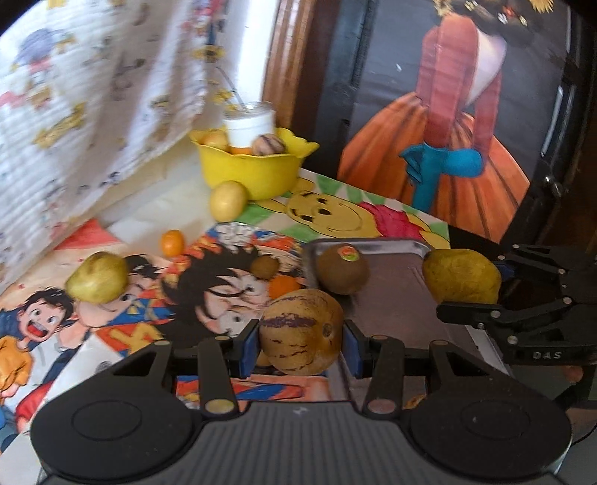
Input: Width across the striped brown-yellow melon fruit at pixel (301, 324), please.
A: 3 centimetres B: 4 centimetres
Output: B
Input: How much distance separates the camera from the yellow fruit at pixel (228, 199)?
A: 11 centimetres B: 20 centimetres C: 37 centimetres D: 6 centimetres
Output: C
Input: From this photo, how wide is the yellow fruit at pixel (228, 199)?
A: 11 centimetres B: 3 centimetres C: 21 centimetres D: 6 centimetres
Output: D
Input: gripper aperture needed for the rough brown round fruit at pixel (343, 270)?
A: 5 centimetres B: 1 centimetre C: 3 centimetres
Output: A
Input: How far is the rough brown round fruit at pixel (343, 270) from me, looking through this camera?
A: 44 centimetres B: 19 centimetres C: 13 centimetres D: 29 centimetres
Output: D
